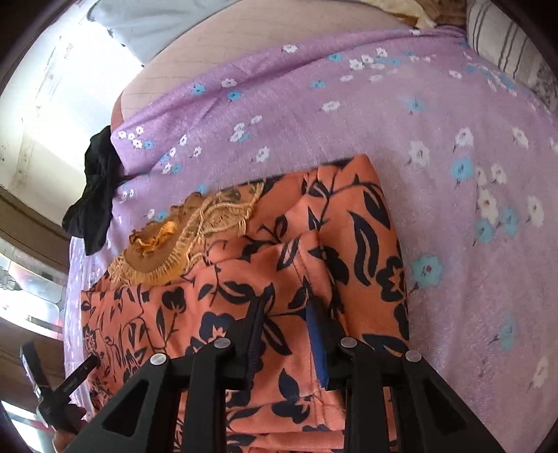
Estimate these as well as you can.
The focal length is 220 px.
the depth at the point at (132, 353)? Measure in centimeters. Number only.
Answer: 15.7
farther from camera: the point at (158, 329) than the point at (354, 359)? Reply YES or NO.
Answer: YES
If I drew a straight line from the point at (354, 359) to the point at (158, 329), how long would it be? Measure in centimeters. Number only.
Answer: 16.4
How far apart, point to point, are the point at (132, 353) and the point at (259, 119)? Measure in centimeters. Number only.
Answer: 32.0
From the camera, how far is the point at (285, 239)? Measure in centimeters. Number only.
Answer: 14.7
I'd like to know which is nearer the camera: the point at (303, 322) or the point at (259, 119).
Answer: point at (303, 322)
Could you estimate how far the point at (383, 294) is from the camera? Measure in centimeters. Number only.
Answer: 10.4
